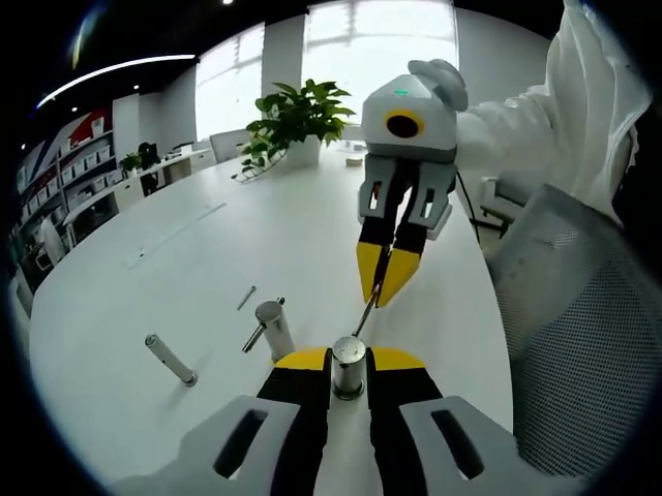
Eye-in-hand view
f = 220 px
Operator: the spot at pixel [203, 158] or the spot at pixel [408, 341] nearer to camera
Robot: the spot at pixel [408, 341]
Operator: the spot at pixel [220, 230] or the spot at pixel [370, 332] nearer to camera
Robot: the spot at pixel [370, 332]
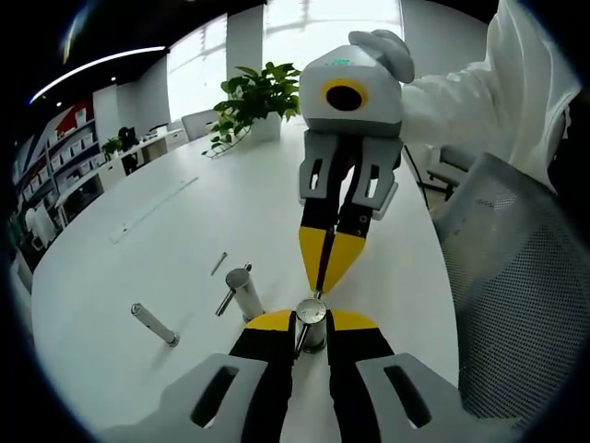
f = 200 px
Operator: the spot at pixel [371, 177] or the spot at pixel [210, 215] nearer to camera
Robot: the spot at pixel [371, 177]
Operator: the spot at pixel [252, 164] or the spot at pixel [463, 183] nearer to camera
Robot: the spot at pixel [463, 183]
